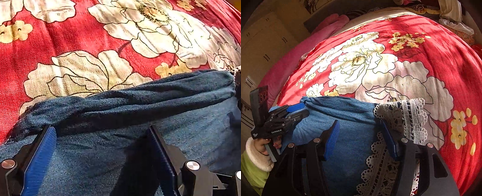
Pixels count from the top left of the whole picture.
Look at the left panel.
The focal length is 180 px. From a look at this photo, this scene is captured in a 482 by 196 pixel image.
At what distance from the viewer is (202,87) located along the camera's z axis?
156 millimetres

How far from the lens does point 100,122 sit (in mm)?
115

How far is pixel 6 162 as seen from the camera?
0.067m

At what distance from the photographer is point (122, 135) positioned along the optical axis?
11.7 centimetres

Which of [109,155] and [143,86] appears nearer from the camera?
[109,155]

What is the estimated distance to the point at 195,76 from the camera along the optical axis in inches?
6.18

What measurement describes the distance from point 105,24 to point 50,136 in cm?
12.9

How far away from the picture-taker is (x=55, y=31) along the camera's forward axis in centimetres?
15.1

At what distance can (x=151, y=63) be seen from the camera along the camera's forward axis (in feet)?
0.525

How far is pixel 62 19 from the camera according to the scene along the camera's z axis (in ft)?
0.528

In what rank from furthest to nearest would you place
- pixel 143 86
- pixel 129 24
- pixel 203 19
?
pixel 203 19
pixel 129 24
pixel 143 86

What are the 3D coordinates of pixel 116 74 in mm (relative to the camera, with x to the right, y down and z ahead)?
(-3, -19, 144)

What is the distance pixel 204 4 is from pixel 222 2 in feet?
0.318

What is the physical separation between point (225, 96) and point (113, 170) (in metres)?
0.136

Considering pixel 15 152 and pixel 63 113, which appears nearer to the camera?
pixel 15 152

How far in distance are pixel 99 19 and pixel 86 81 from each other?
0.085 metres

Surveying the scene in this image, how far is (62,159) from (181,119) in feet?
0.298

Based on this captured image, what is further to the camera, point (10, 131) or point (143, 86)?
point (143, 86)

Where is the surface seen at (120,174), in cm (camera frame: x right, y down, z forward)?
(0.1, 4.7, 10.5)

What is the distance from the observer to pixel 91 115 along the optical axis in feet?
0.375

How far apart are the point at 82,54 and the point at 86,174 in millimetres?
95

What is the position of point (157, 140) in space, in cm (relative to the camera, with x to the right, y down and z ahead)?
(2.2, 2.4, 10.1)

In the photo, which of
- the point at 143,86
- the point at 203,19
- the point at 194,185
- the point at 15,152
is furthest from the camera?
the point at 203,19
